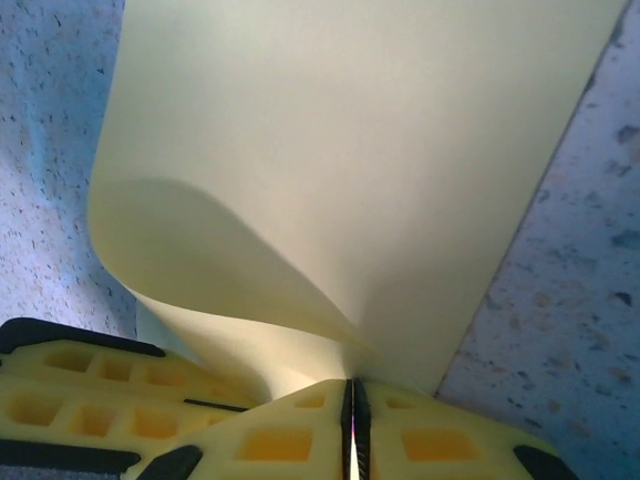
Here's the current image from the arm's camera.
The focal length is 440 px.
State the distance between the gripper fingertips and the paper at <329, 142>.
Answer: 0.055 m
